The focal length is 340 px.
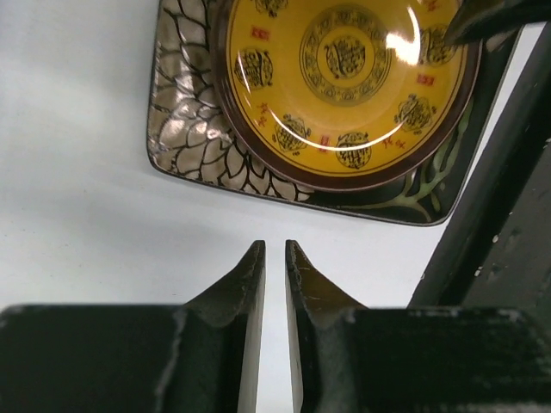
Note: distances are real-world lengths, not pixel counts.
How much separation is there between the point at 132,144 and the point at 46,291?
0.123 meters

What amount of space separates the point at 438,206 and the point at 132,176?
19.7 centimetres

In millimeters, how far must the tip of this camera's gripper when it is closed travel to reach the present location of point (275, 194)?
58

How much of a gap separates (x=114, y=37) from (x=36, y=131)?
0.075m

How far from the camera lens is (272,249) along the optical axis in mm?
240

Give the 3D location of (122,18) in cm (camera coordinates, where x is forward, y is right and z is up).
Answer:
(19.4, -8.9, 10.6)

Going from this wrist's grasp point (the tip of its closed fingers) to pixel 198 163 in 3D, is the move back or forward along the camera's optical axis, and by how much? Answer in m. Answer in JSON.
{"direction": "forward", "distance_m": 0.048}

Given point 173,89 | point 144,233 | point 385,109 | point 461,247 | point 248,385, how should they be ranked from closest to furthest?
point 248,385 < point 173,89 < point 385,109 < point 144,233 < point 461,247

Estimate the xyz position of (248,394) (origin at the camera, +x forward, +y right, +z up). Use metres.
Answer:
(0.073, -0.006, -0.042)

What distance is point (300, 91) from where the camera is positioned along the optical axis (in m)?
0.200

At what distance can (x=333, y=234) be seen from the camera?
24.1 centimetres

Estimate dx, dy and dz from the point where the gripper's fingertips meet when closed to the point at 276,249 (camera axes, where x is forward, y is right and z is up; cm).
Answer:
(9.1, 0.2, -1.5)

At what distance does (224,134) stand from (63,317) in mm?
177

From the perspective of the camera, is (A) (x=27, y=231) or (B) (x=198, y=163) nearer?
(B) (x=198, y=163)

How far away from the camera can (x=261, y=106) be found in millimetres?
198

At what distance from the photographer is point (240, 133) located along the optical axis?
0.634 feet

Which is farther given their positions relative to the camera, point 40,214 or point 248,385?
point 40,214

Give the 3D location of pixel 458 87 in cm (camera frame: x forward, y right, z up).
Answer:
(19.8, 10.8, 6.8)

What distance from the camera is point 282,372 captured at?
26.9 centimetres

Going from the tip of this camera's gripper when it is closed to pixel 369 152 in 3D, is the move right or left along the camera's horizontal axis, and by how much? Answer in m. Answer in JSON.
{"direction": "right", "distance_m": 0.060}

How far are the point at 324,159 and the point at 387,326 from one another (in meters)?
0.181

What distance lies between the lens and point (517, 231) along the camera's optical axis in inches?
9.94

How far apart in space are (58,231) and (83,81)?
99mm

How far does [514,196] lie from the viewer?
0.247 m

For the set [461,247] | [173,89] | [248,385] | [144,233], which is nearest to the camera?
[248,385]

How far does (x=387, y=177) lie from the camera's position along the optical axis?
0.205 meters

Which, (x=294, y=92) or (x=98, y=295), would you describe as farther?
(x=98, y=295)
